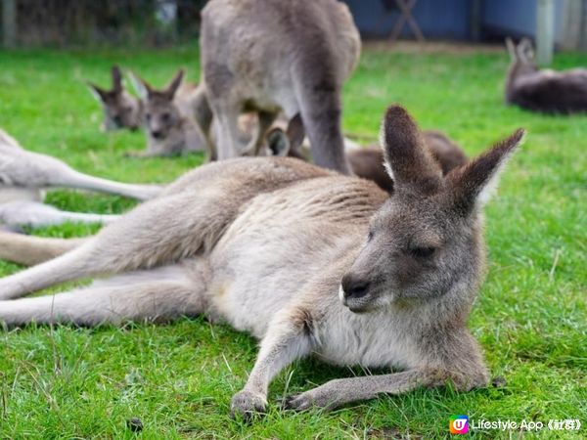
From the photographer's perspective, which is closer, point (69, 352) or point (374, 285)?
point (374, 285)

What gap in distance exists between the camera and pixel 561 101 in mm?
9453

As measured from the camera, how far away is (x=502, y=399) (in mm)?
2953

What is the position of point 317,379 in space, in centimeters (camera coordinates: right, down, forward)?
(8, 54, 313)

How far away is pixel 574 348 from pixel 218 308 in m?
1.35

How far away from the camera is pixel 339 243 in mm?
3434

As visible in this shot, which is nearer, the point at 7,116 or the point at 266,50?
the point at 266,50

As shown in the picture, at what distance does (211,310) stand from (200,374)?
0.54 metres

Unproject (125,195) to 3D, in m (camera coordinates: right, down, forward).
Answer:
(-0.97, -0.14, 5.36)

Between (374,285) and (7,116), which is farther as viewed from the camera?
(7,116)

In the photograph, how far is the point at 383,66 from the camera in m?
14.3

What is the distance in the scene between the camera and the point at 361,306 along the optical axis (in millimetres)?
2732

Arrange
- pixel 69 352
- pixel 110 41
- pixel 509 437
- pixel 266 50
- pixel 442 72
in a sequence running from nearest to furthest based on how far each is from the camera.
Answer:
pixel 509 437
pixel 69 352
pixel 266 50
pixel 442 72
pixel 110 41

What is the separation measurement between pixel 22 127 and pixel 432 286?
6352 mm

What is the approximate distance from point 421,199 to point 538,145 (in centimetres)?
504

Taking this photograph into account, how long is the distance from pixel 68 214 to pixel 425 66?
10.0m

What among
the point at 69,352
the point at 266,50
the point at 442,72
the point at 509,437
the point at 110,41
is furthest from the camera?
the point at 110,41

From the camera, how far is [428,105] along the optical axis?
10297 millimetres

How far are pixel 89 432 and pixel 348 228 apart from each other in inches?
52.2

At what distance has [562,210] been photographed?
17.3 feet

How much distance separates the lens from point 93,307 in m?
3.63

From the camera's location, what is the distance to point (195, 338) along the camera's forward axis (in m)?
3.52

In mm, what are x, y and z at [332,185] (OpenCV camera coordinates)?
(164, -147, 3918)
